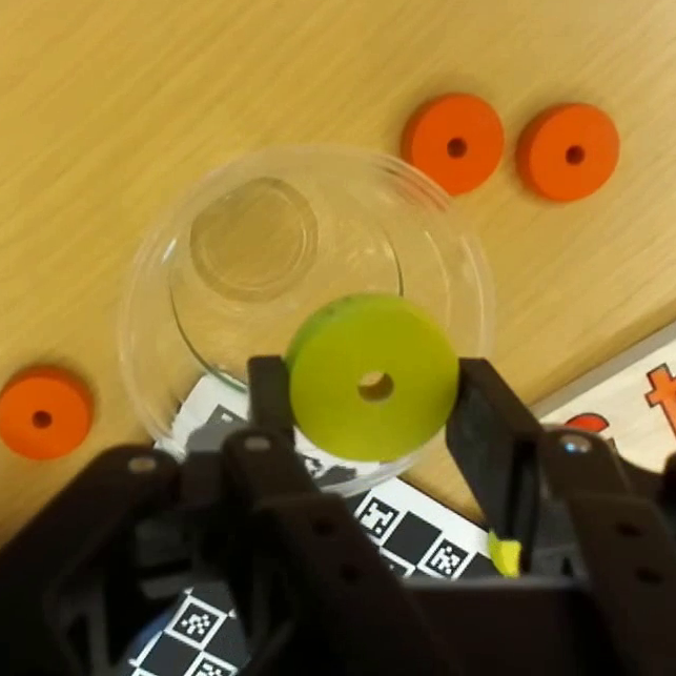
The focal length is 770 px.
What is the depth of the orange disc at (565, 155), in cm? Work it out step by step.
Actual span ≈ 3.7 cm
Endpoints: (537, 191), (601, 111)
Span in pixels = √((601 - 537)² + (191 - 111)²) = 102 px
Depth = focal length · actual span / span in pixels = 770 · 3.7 / 102 = 27.9 cm
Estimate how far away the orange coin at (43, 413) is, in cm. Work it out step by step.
Actual span ≈ 3.7 cm
Endpoints: (1, 392), (86, 434)
Span in pixels = √((86 - 1)² + (434 - 392)²) = 95 px
Depth = focal length · actual span / span in pixels = 770 · 3.7 / 95 = 30.0 cm
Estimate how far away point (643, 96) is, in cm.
29.5
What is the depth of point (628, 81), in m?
0.29
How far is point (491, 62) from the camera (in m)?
0.28
